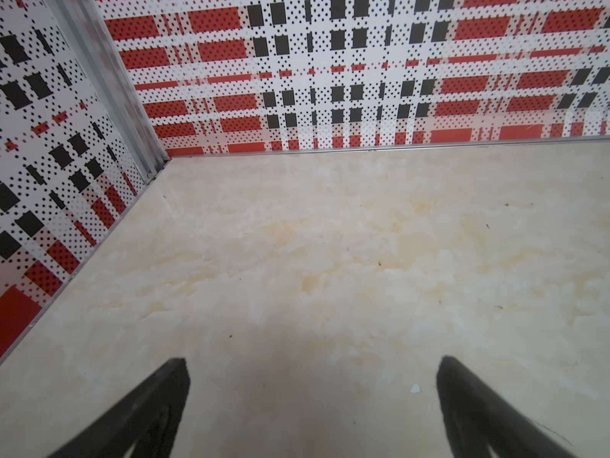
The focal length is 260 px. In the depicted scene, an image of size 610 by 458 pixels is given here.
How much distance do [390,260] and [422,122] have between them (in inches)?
11.49

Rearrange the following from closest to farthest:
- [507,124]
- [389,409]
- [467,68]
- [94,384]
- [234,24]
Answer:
[389,409] → [94,384] → [234,24] → [467,68] → [507,124]

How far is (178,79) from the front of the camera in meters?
0.399

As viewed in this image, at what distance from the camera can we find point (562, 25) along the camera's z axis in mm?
335

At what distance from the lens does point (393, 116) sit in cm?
42.9

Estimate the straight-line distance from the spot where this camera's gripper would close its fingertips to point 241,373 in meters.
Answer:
0.120

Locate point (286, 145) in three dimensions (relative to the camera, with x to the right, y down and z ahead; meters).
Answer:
(-0.032, -0.141, 0.465)

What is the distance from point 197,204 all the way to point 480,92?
1.496ft

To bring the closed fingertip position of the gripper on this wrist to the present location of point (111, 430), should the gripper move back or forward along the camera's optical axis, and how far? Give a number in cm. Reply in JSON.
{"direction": "back", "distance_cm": 3.2}

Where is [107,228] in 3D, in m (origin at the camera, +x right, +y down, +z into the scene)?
(-0.296, -0.001, 0.394)

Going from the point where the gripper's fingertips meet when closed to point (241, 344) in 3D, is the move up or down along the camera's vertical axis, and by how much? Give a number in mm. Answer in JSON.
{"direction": "down", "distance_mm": 36}

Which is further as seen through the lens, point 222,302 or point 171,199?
point 171,199

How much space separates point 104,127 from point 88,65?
2.98 inches

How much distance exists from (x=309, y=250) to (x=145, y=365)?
0.164 meters

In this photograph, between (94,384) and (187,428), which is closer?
(187,428)

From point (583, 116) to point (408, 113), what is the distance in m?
0.286

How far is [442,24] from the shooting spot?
0.342 metres

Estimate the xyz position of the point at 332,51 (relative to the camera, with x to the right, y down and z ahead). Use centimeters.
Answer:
(4.0, -23.9, 36.9)

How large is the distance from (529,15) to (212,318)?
51.7 cm

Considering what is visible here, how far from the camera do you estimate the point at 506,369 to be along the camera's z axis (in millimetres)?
177

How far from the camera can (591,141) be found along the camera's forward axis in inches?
14.79

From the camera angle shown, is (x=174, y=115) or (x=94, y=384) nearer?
(x=94, y=384)

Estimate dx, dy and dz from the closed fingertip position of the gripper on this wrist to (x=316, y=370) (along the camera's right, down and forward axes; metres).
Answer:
(0.007, 0.047, 0.095)

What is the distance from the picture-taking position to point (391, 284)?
0.233 metres

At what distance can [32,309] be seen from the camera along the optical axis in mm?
297

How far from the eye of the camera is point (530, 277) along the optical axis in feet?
0.738

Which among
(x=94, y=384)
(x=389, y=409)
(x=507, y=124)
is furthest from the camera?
(x=507, y=124)
